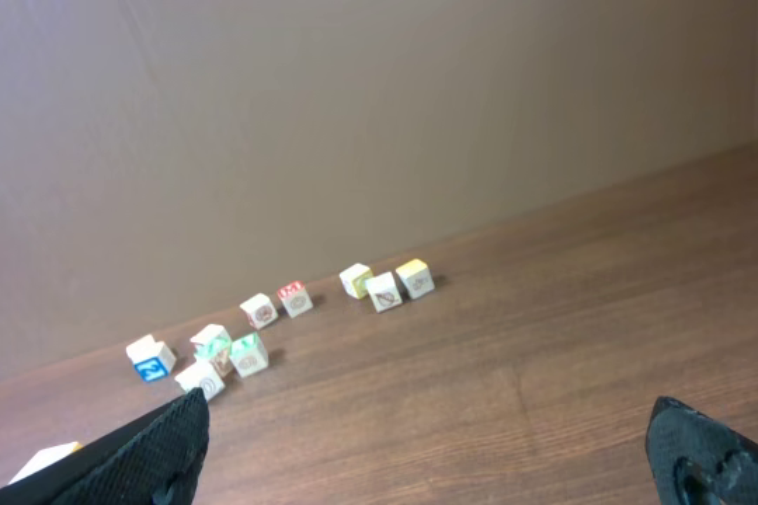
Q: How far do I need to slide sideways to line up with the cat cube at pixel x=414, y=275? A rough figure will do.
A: From here, 0.02 meters left.
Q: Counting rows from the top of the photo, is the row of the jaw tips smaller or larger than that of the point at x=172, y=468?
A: The row number is smaller for the jaw tips.
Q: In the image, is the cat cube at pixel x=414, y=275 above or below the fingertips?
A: In the image, the cat cube at pixel x=414, y=275 is above the fingertips.
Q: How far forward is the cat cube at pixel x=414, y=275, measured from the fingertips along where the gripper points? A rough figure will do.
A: Approximately 0.39 meters.
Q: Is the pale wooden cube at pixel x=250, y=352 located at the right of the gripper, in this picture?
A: No
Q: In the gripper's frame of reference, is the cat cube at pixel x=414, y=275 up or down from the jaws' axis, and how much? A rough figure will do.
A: Go 0.17 meters down.
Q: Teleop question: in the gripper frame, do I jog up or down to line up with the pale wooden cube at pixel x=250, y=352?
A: Go down.
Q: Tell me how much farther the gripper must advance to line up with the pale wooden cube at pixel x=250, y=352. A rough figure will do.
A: Approximately 0.31 meters.
